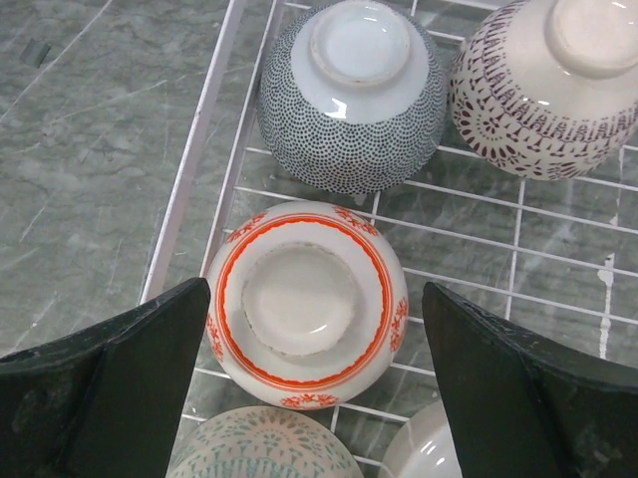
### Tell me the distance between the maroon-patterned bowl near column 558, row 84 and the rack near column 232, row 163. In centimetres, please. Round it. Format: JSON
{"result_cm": 18}

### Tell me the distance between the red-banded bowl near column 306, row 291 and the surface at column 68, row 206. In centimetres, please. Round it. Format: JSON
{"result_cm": 22}

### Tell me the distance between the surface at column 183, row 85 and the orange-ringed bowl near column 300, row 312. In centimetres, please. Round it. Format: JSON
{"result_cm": 22}

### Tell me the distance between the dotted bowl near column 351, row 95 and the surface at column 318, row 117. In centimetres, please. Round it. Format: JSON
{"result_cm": 2}

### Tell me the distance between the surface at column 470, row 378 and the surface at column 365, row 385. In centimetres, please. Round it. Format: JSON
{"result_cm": 9}

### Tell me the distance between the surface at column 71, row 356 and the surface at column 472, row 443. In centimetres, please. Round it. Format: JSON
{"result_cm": 10}

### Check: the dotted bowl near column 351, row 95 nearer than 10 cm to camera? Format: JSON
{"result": false}

